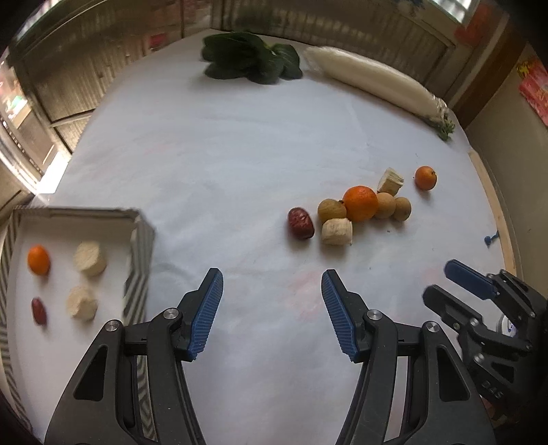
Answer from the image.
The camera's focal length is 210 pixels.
Operator: With the camera at the origin and axes x right, y down, z forward, what are the coordinates of the beige chunk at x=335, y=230 in cm?
Robot: (5.1, 0.6, 16.2)
